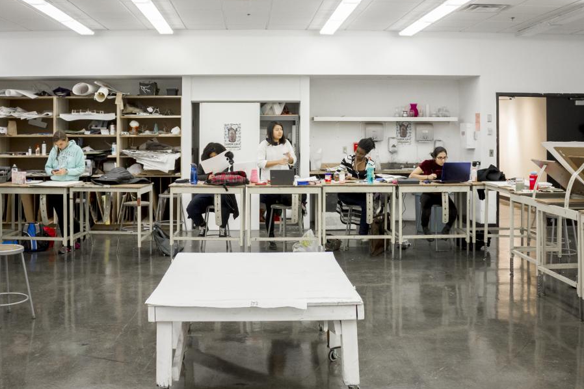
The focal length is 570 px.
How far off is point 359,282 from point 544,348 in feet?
6.60

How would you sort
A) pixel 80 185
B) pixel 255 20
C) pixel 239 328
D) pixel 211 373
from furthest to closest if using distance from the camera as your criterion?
1. pixel 255 20
2. pixel 80 185
3. pixel 239 328
4. pixel 211 373

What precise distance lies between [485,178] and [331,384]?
4820mm

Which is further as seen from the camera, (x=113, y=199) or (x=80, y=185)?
(x=113, y=199)

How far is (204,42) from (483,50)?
171 inches

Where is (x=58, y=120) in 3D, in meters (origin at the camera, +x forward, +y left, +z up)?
(8.88, 3.66, 1.16)

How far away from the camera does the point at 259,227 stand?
8.41 m

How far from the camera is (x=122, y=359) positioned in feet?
11.3

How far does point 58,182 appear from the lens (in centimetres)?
661

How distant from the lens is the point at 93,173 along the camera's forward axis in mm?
8762

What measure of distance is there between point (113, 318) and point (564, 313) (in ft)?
11.3

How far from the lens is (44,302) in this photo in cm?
465

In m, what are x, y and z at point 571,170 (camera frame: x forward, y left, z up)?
(4.34, -2.15, 0.18)

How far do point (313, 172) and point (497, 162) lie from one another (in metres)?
2.90

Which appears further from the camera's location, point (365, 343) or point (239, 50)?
point (239, 50)

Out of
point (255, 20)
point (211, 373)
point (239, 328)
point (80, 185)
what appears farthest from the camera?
point (255, 20)

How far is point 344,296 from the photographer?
2751 millimetres

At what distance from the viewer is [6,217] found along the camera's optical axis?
29.3 ft

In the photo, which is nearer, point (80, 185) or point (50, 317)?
point (50, 317)

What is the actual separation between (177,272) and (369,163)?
4.22m

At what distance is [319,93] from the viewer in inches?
374

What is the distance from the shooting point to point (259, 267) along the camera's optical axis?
3.40m

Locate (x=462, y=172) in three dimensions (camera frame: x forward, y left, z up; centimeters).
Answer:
(682, -206, 27)
